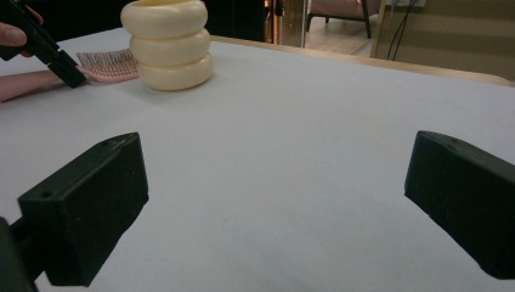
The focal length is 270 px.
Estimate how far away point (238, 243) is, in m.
0.159
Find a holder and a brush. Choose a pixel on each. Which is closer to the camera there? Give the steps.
Holder: pixel (167, 46), depth ~ 30.5 cm
Brush: pixel (109, 65), depth ~ 38.9 cm
Comparison: 30.5 < 38.9
Closer to the camera: holder
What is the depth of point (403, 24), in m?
1.284
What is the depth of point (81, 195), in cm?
6.0
